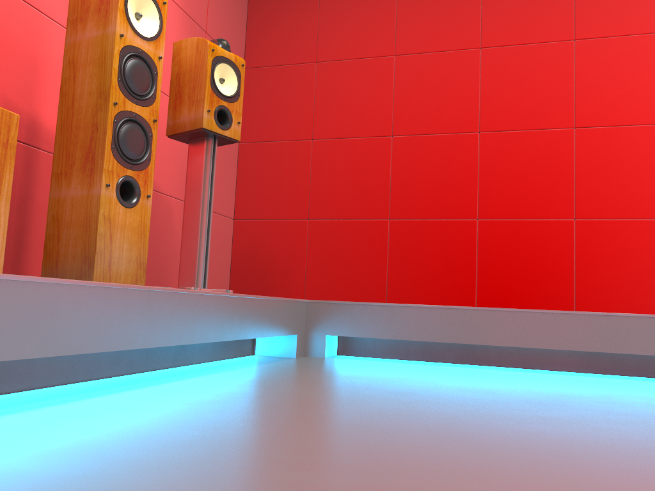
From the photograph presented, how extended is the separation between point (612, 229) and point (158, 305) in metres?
2.45

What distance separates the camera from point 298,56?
3.61m

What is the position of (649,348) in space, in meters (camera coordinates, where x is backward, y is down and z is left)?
(-2.14, 0.39, -1.21)

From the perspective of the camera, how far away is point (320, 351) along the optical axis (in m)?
2.51

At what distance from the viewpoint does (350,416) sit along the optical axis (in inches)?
46.0

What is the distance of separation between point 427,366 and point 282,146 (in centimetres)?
180

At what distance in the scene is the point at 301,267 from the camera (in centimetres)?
343

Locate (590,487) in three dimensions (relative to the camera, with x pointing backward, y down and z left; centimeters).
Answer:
(-75, 32, -35)

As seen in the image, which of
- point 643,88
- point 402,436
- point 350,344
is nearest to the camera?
point 402,436

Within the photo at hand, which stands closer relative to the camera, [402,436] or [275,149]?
[402,436]

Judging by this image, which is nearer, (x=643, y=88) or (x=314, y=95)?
(x=643, y=88)

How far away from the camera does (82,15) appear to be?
5.88 ft

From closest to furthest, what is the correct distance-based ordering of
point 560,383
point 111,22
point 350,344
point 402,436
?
1. point 402,436
2. point 111,22
3. point 560,383
4. point 350,344

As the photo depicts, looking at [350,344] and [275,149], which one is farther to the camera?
[275,149]

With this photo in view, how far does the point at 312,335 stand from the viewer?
8.30 feet

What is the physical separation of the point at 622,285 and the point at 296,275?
5.84 ft

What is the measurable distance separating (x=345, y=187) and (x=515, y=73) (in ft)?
3.80

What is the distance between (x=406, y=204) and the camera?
329cm

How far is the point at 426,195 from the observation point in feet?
10.7

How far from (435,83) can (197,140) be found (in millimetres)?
1623

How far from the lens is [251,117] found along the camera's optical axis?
365 cm

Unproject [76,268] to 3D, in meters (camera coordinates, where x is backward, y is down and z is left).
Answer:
(-1.66, 0.07, 0.74)

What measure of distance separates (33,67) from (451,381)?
1842mm
